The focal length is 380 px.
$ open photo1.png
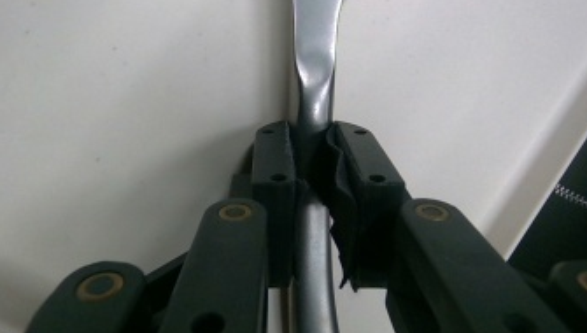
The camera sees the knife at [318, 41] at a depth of 9.8 cm.
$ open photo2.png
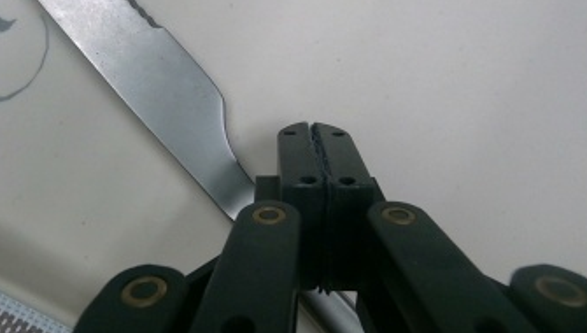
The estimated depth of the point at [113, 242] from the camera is 9.7 cm.
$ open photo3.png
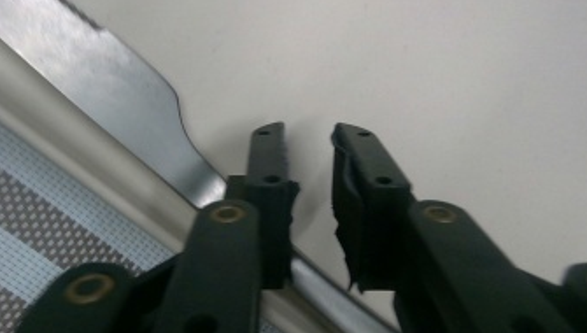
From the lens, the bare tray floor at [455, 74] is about 13.6 cm away.
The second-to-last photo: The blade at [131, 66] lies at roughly 10.0 cm from the camera.
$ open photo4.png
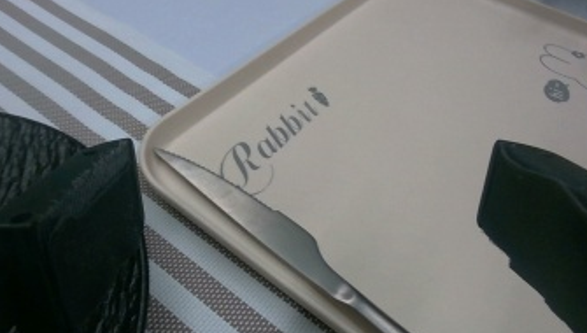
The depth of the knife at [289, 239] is 18.5 cm.
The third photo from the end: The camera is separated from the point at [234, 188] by 10.6 cm.
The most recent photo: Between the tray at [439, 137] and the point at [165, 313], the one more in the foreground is the point at [165, 313].
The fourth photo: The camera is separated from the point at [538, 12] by 36.9 cm.
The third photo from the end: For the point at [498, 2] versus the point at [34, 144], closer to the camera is the point at [34, 144].
